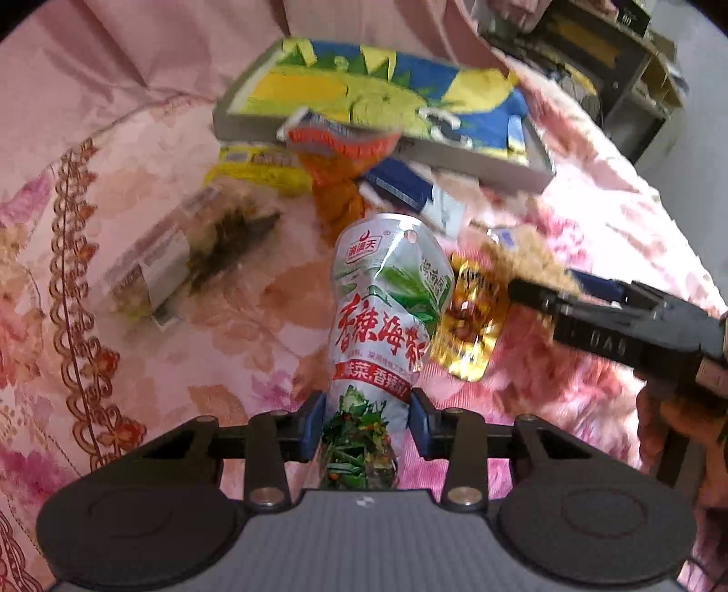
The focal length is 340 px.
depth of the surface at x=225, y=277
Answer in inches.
about 8.5 inches
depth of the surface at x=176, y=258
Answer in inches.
about 7.2 inches
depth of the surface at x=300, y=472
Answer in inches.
about 6.6 inches
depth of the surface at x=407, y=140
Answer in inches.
about 11.0 inches
